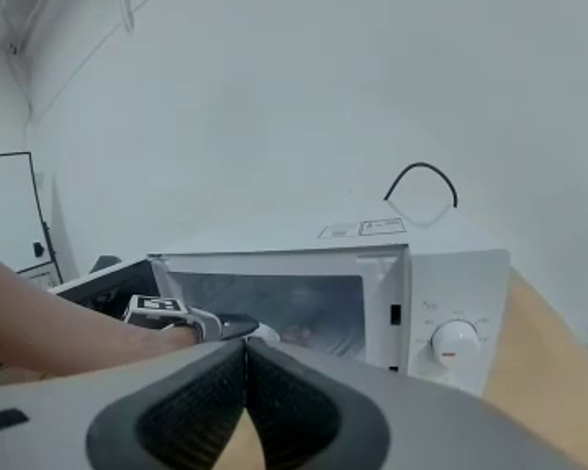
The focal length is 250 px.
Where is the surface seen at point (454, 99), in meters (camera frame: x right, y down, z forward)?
(0.456, -0.359, 0.584)

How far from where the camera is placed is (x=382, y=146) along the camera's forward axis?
2.237 ft

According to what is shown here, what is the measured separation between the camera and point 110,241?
1.213 meters

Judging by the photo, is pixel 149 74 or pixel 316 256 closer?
pixel 316 256

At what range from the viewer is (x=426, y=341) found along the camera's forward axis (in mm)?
200

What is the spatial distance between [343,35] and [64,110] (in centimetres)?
175.3

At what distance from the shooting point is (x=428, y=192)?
680 millimetres

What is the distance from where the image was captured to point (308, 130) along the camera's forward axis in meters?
0.727

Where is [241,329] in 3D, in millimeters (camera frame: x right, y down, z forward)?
(-66, 127, 313)

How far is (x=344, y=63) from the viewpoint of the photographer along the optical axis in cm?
63.8

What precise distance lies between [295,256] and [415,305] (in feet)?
0.388

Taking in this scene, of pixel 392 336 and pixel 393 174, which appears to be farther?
pixel 393 174

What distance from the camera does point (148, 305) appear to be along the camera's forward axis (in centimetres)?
24.4

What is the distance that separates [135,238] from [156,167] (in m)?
0.426

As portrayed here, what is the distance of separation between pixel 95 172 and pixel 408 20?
160.3 centimetres

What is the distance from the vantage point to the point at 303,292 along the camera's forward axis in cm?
55.0

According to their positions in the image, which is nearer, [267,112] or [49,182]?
[267,112]

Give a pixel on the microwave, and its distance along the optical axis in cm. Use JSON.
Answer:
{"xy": [447, 284], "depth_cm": 18.3}
